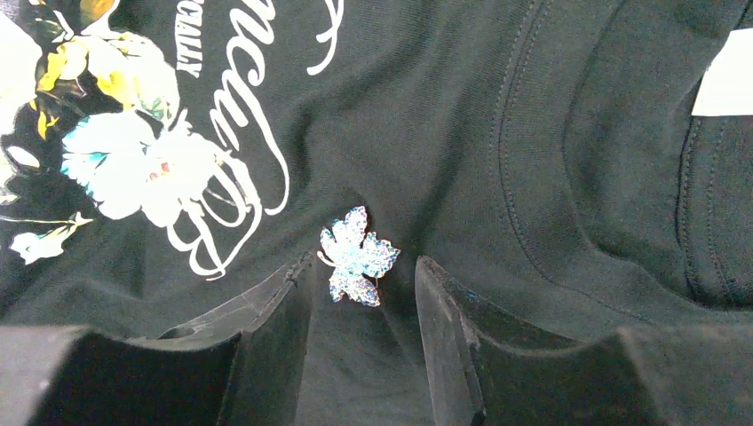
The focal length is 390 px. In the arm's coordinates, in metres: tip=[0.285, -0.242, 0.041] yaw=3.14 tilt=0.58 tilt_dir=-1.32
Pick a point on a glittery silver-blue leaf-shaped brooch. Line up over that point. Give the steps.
Glittery silver-blue leaf-shaped brooch: at (357, 257)
Going straight down, the gripper lands at: (367, 252)
Gap right in the image ≈ -0.004 m
Gap up in the image ≈ -0.003 m
Image right, in the arm's axes = (cos(yaw), sin(yaw)) = (cos(3.14), sin(3.14)) = (-1.000, 0.002)
Image up, in the arm's axes = (-sin(yaw), cos(yaw)) = (-0.002, -1.000)
Move = gap right × image right + gap up × image up = -0.004 × (-1.000, 0.002) + (-0.003) × (-0.002, -1.000) = (0.004, 0.003) m
Goal = tip + move = (0.285, -0.242) + (0.004, 0.003) = (0.289, -0.239) m
Length of the move = √(0.004² + 0.003²) = 0.005 m
Lined up already (within 0.02 m)? 0.005 < 0.02, so yes
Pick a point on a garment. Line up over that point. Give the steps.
Garment: at (497, 133)
Going straight down, the gripper lands at: (367, 252)
Gap right in the image ≈ 0.048 m
Gap up in the image ≈ 0.048 m
Image right, in the arm's axes = (cos(yaw), sin(yaw)) = (cos(3.14), sin(3.14)) = (-1.000, 0.002)
Image up, in the arm's axes = (-sin(yaw), cos(yaw)) = (-0.002, -1.000)
Move = gap right × image right + gap up × image up = 0.048 × (-1.000, 0.002) + 0.048 × (-0.002, -1.000) = (-0.048, -0.048) m
Goal = tip + move = (0.285, -0.242) + (-0.048, -0.048) = (0.237, -0.290) m
Length of the move = √((-0.048)² + (-0.048)²) = 0.068 m
Lined up already (within 0.02 m)? 0.068 ≥ 0.02, so no
